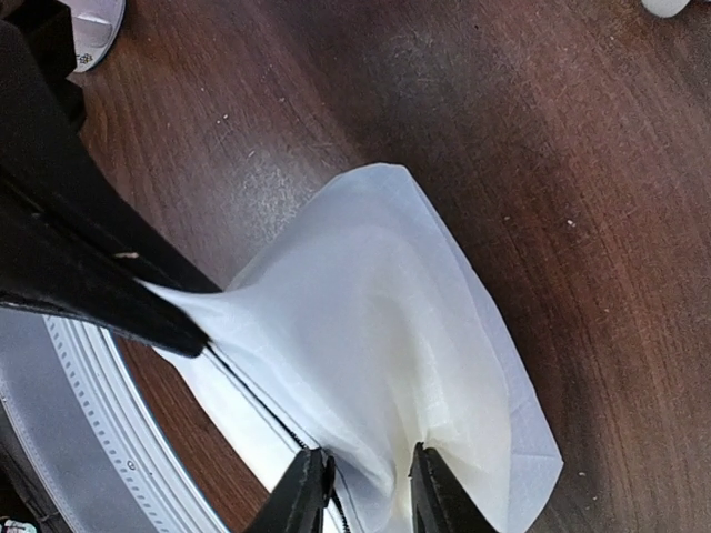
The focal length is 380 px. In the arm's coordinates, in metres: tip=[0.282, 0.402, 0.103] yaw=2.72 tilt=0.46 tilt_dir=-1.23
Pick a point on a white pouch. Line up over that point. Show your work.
White pouch: at (361, 332)
Spot straight below the gripper: (367, 465)
Gap right in the image ≈ 0.001 m
Gap up in the image ≈ 0.041 m
Image right, in the arm's axes = (cos(yaw), sin(yaw)) = (cos(2.72), sin(2.72)) = (-0.912, 0.409)
Image up, in the arm's axes = (-sin(yaw), cos(yaw)) = (-0.409, -0.912)
Move = gap right × image right + gap up × image up = 0.001 × (-0.912, 0.409) + 0.041 × (-0.409, -0.912) = (-0.018, -0.037) m
Target = tip + move = (0.282, 0.402) + (-0.018, -0.037) = (0.264, 0.365) m
Length of the move = √((-0.018)² + (-0.037)²) = 0.041 m
Already lined up (within 0.02 m)? 0.041 ≥ 0.02, so no
